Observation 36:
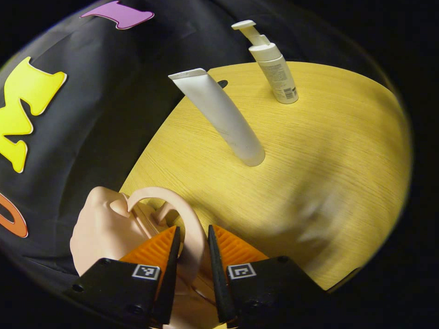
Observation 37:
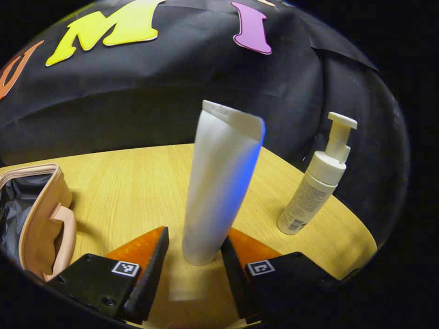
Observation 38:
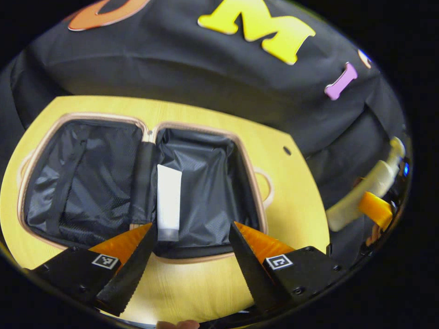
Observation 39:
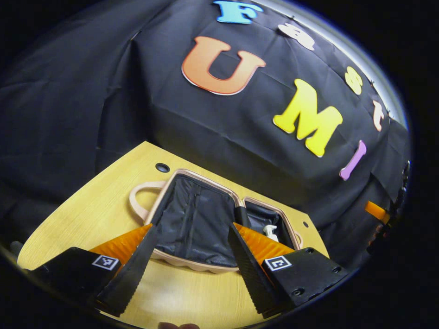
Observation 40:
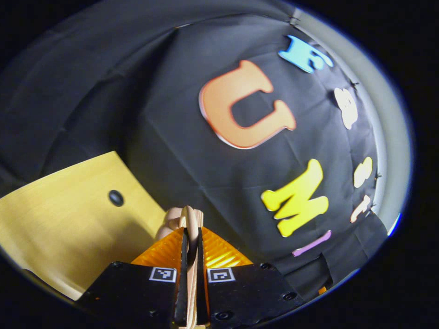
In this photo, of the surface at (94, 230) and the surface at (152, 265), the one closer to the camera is the surface at (152, 265).
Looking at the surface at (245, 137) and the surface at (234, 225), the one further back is the surface at (234, 225).
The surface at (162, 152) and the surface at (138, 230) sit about 27.4 cm from each other.
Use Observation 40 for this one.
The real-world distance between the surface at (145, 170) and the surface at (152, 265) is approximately 43.6 cm.
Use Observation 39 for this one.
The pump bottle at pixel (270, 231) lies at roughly 44.0 cm from the camera.
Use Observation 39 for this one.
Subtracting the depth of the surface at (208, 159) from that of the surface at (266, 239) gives -52.7 cm.
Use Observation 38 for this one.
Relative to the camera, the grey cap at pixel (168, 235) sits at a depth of 21.6 cm.
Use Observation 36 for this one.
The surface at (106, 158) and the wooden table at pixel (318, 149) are 48.7 cm apart.
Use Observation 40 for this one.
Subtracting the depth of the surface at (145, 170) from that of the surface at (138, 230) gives -13.2 cm.
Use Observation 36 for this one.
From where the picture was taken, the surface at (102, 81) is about 22.4 cm away.
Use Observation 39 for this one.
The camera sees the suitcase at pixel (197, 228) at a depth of 28.2 cm.
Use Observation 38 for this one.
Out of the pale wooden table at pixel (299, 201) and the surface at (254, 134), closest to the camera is the pale wooden table at pixel (299, 201).
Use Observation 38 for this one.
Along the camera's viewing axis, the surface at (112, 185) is 19.4 cm out.
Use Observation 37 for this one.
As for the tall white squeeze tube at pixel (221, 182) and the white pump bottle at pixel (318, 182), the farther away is the white pump bottle.
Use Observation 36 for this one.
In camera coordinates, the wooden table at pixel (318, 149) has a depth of 19.4 cm.
